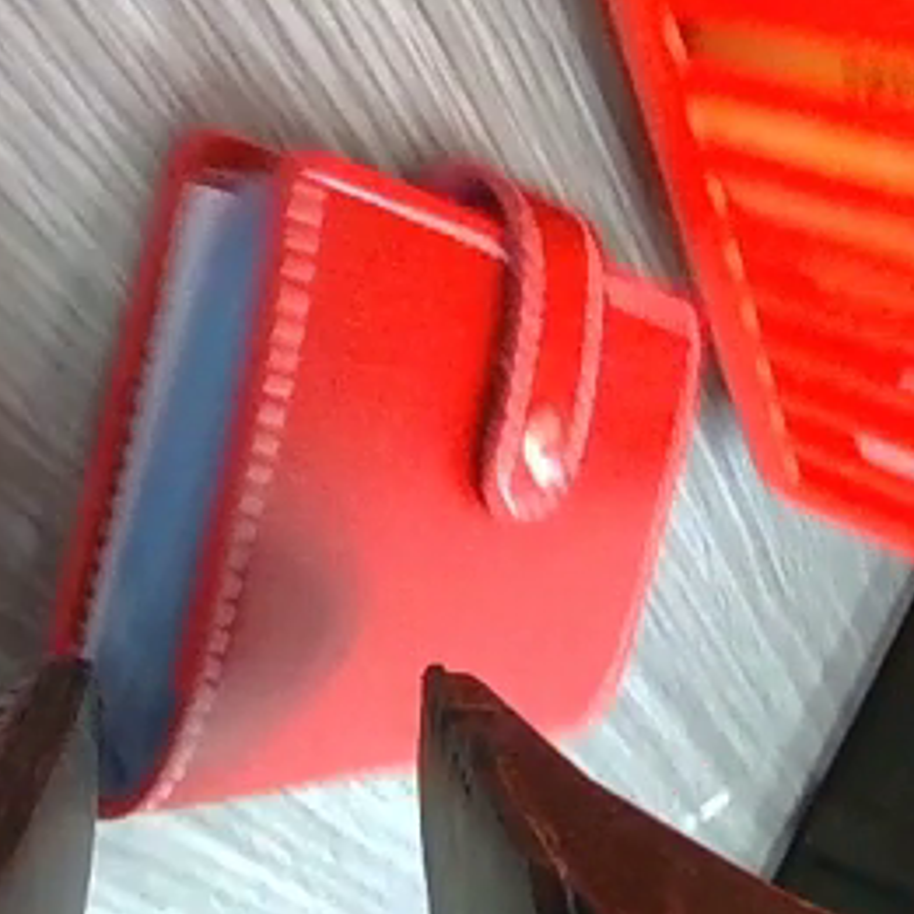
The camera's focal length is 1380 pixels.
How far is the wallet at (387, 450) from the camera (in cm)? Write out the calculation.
Actual span ≈ 8.0 cm
Endpoints: (310, 779), (455, 166)
Span in the image = sqrt((455 - 310)^2 + (779 - 166)^2) = 630 px
Distance = focal length * actual span / span in the image = 1380 * 8.0 / 630 = 17.5 cm
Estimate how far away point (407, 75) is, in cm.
17.1
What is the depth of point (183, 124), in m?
0.148
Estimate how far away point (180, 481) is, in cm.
14.6
